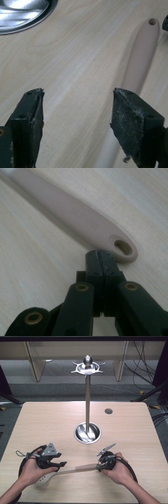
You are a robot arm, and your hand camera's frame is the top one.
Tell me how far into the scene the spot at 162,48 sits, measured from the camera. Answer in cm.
22.2 centimetres.
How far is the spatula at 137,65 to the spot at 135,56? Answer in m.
0.012 metres.
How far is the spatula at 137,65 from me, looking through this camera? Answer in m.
0.206 metres.
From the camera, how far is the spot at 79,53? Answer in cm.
21.0 centimetres.
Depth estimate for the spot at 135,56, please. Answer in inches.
8.3 inches.
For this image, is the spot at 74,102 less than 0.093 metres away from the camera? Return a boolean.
False
